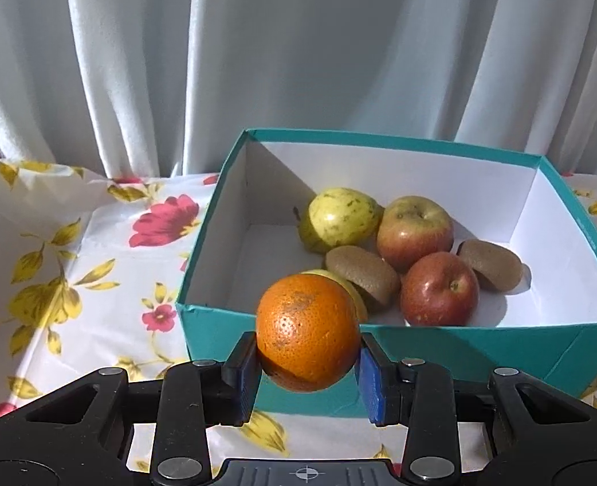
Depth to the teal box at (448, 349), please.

21.4 centimeters.

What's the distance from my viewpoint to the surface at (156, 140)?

45.8 centimeters.

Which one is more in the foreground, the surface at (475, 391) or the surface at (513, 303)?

The surface at (475, 391).

